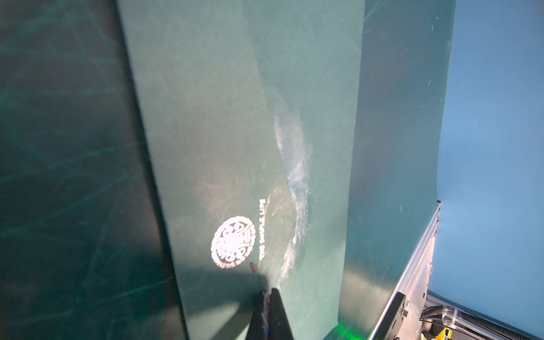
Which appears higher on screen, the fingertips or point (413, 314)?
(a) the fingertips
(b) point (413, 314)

(a) the fingertips

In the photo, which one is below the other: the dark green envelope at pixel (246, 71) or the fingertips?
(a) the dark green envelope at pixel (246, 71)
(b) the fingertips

(b) the fingertips

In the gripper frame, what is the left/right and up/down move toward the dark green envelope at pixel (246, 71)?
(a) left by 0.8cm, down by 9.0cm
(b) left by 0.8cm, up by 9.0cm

(b) left by 0.8cm, up by 9.0cm

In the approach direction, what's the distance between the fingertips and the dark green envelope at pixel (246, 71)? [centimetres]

1.1cm

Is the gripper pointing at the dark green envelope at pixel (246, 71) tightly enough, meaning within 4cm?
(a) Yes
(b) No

(b) No

